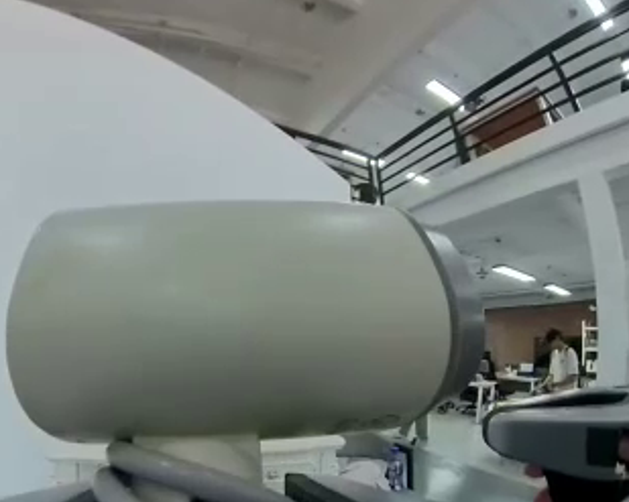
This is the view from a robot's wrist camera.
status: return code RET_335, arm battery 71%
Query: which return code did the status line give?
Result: RET_335
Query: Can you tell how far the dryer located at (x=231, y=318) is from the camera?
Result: roughly 7.3 cm
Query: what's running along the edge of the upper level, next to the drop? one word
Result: railing
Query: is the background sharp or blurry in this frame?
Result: somewhat blurry
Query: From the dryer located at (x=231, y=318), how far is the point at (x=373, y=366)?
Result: roughly 4.2 cm
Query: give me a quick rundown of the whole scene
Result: A large grey-beige rounded cylinder with a darker grey rim, which looks like a hair dryer, fills most of the view in front of a big white surface. Behind it is a bright indoor workspace with an upper level, black railings and ceiling lights. A person in a light top is standing near some desks in the background on the right.
